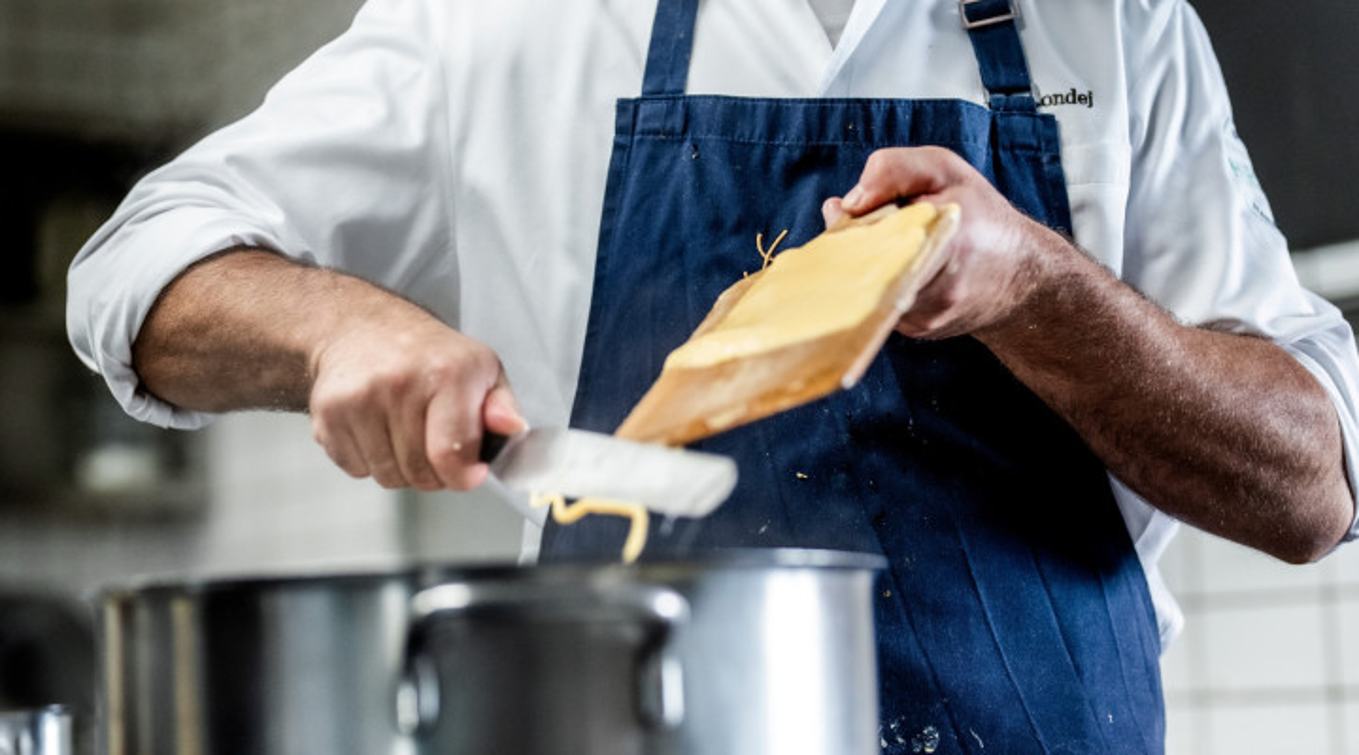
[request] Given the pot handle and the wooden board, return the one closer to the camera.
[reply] pot handle
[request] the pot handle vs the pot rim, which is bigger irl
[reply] pot rim
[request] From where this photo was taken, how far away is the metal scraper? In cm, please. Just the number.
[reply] 124.2
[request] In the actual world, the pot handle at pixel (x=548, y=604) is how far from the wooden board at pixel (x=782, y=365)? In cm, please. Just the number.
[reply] 23.5
